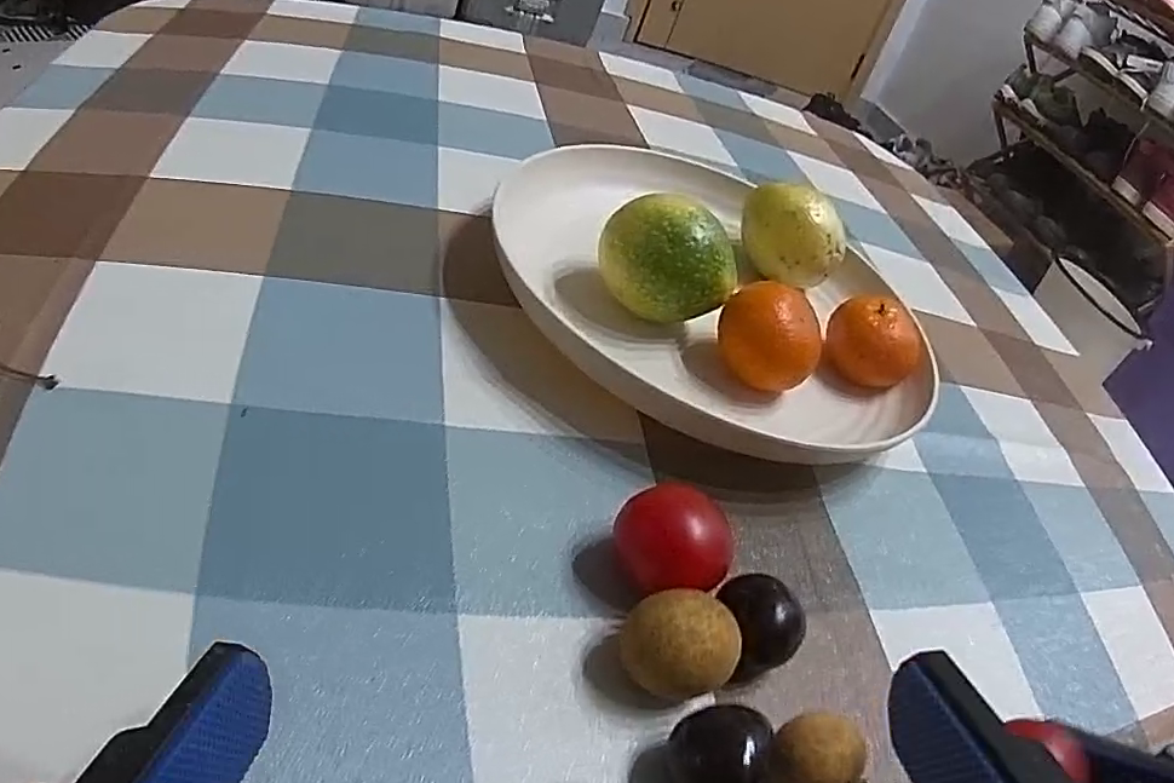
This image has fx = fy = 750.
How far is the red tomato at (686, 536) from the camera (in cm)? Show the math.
Real span ≈ 3.1 cm
Edge pixels: (614, 540), (731, 535)
Apparent span = √((731 - 614)² + (540 - 535)²) = 117 px
Distance from the camera = focal length · real span / apparent span = 750 · 3.1 / 117 = 19.9 cm
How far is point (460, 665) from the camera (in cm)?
17.1
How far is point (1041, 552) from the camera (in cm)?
27.7
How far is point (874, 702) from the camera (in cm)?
19.8
